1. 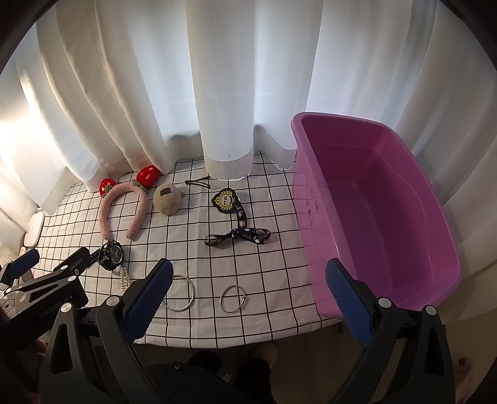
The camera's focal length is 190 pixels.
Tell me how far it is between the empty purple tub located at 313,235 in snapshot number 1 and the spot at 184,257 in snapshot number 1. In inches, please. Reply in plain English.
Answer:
The distance of the empty purple tub located at 313,235 in snapshot number 1 from the spot at 184,257 in snapshot number 1 is about 9.5 in.
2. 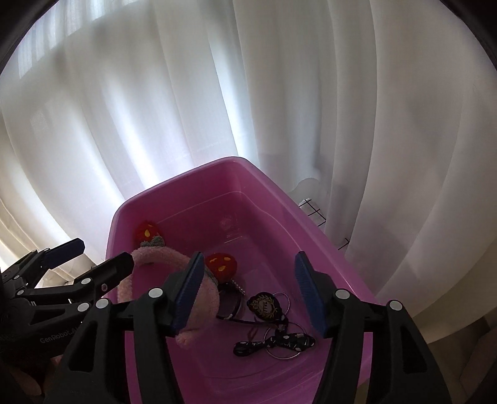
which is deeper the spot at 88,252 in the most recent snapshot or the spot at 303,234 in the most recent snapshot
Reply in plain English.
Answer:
For the spot at 88,252 in the most recent snapshot versus the spot at 303,234 in the most recent snapshot, the deeper object is the spot at 88,252 in the most recent snapshot.
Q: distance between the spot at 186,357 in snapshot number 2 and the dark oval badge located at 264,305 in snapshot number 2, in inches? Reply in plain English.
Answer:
Measured in 3D, the distance from the spot at 186,357 in snapshot number 2 to the dark oval badge located at 264,305 in snapshot number 2 is 6.3 in.
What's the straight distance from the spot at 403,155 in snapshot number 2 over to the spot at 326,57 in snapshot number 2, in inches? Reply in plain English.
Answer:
The straight-line distance between the spot at 403,155 in snapshot number 2 and the spot at 326,57 in snapshot number 2 is 8.5 in.
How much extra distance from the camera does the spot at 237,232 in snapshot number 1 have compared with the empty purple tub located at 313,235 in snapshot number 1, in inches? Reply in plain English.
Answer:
The distance from the camera to the spot at 237,232 in snapshot number 1 exceeds that to the empty purple tub located at 313,235 in snapshot number 1 by 3.4 in.
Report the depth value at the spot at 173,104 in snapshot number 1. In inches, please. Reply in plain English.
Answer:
The image puts the spot at 173,104 in snapshot number 1 at a depth of 13.6 in.
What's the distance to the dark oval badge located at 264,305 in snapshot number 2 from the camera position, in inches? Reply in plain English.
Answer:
The dark oval badge located at 264,305 in snapshot number 2 has a depth from the camera of 10.9 in.
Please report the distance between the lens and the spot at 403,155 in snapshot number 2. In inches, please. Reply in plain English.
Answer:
The camera depth at the spot at 403,155 in snapshot number 2 is 5.6 in.
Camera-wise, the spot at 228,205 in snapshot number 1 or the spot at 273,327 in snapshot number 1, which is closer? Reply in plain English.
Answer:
When the spot at 228,205 in snapshot number 1 and the spot at 273,327 in snapshot number 1 are compared by distance to the camera, the closer is the spot at 273,327 in snapshot number 1.
